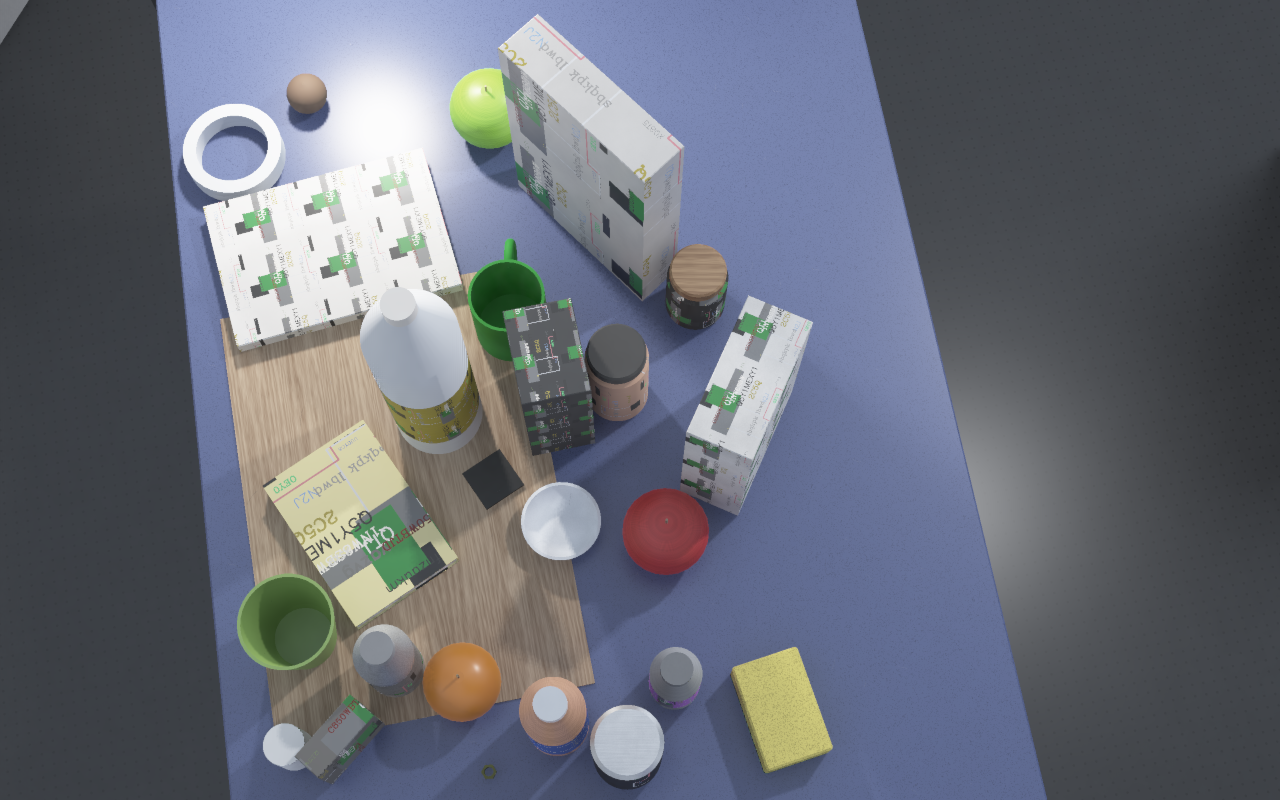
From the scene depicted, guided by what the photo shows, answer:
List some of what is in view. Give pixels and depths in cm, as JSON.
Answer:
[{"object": "bottle", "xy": [388, 660], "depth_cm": 146.0}]

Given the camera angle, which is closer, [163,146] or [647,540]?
[647,540]

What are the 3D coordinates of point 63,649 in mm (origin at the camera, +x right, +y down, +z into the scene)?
(-891, 386, 2521)

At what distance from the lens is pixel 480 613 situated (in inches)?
62.92

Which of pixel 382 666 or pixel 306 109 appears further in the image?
pixel 306 109

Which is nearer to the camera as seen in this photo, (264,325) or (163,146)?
(264,325)

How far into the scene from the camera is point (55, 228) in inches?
107.59

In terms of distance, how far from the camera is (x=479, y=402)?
1.628 metres

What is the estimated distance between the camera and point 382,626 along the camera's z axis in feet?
4.918

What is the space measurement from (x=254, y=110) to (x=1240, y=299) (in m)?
1.713

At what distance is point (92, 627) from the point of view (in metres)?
2.532

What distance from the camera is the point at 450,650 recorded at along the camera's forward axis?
1530 mm

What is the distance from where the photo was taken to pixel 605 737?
144.5cm

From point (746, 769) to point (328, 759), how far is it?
0.393 m

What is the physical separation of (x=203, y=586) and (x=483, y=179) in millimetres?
1097

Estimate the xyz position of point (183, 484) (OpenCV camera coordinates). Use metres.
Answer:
(-0.728, 0.135, 2.601)

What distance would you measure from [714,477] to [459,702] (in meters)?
0.316

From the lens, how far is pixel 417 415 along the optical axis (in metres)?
1.518
